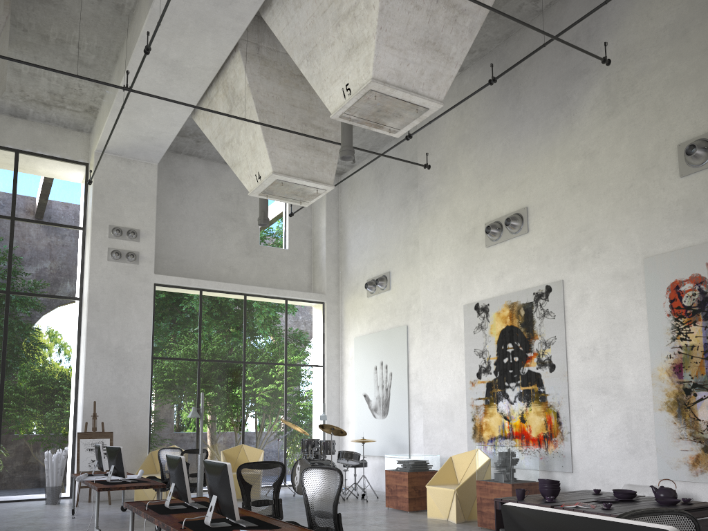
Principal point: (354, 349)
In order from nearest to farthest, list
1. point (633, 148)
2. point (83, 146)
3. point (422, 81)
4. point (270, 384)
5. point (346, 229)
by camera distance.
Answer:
1. point (422, 81)
2. point (633, 148)
3. point (83, 146)
4. point (346, 229)
5. point (270, 384)

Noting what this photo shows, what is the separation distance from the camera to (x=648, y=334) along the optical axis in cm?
836

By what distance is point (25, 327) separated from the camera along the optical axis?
89.3 feet

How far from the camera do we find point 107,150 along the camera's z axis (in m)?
13.8

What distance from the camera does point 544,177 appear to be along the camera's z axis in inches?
399

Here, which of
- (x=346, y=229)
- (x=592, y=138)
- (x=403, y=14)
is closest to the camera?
(x=403, y=14)

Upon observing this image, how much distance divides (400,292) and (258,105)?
18.4ft

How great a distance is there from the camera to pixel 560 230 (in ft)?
32.1

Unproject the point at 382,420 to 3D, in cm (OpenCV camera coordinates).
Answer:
(67, 168, 1461)

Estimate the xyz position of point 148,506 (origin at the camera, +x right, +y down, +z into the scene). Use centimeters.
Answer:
(-223, 170, 658)

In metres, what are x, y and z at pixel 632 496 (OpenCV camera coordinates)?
(2.83, 1.48, 6.17)

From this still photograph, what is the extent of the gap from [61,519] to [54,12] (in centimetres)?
865

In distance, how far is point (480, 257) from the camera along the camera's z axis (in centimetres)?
1136

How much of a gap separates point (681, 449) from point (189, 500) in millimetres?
6146

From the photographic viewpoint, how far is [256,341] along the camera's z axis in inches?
1360

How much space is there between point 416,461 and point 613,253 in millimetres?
19198

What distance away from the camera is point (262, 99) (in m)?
10.3

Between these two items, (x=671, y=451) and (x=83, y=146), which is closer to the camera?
(x=671, y=451)

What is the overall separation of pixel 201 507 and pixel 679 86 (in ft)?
26.7

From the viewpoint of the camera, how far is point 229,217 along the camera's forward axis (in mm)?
16198

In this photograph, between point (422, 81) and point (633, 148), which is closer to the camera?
point (422, 81)

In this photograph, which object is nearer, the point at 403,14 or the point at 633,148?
the point at 403,14

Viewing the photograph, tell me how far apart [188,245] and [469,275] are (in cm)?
764
